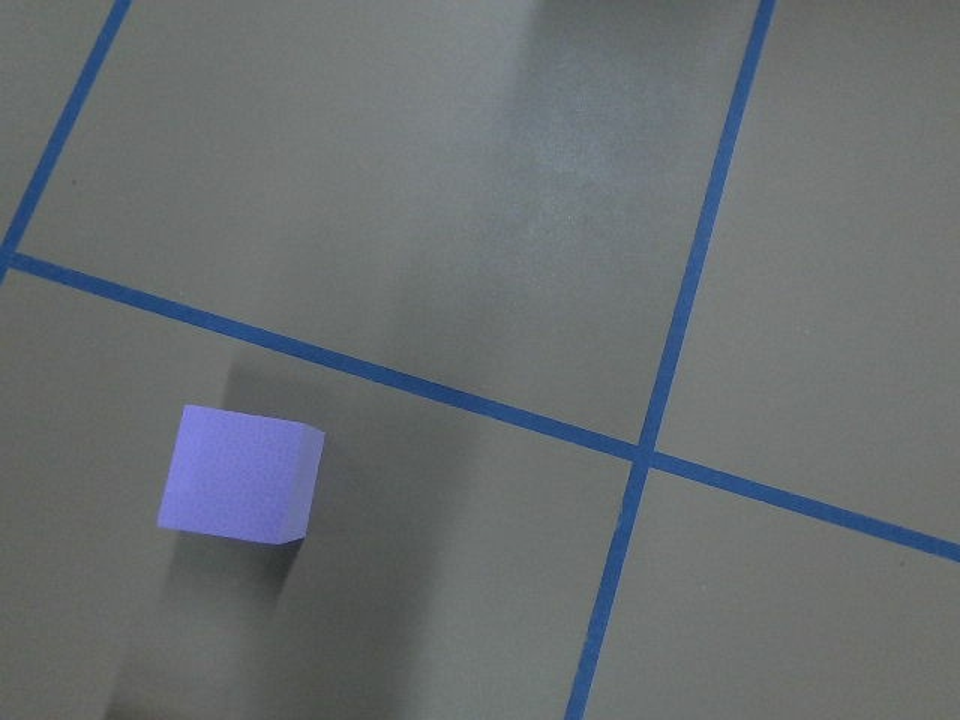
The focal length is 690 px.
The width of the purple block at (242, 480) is 3 inches.
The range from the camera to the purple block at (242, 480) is 14 inches.
